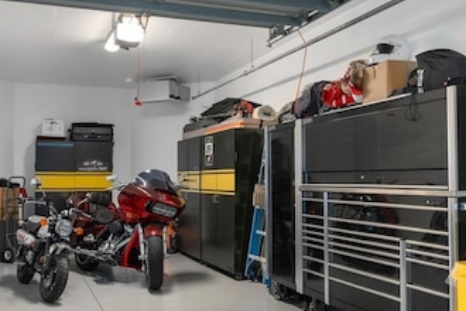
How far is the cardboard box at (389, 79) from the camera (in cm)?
327.0
